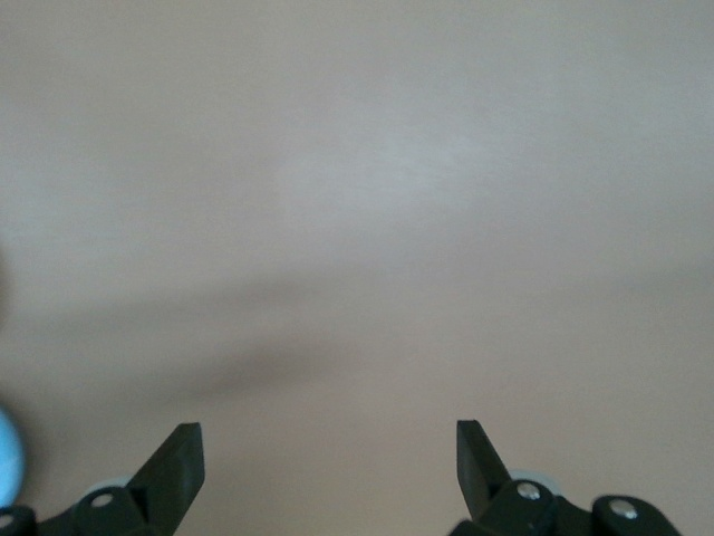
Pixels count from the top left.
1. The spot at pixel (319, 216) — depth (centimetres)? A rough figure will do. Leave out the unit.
47
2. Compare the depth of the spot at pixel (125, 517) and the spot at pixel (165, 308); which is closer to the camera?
spot at pixel (125, 517)
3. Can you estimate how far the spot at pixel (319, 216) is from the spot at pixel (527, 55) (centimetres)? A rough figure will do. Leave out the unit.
28
